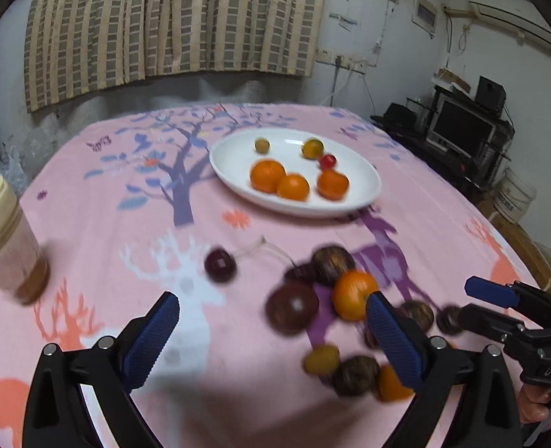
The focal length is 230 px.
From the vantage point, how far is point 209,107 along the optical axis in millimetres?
558

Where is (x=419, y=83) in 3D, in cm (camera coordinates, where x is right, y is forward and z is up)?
(99.6, 114.0, 97.9)

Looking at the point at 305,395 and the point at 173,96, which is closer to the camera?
the point at 305,395

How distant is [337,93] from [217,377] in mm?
1340

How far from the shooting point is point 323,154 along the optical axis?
1.258ft

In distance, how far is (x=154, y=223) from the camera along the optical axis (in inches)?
9.03

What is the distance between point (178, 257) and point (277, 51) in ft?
3.08

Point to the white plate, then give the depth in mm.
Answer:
[365,178], 337 mm

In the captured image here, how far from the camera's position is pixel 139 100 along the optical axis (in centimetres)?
81.5

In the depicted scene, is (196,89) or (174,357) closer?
(174,357)

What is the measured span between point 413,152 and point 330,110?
2.114ft

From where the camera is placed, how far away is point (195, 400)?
113mm

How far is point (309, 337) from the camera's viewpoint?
0.535ft

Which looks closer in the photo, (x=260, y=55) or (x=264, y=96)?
(x=260, y=55)

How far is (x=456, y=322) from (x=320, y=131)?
0.49 m

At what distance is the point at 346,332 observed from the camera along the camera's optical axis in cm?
16.8

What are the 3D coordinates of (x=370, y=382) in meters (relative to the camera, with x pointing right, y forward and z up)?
(0.065, 0.120, -0.107)

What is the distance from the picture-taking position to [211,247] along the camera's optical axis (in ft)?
0.71
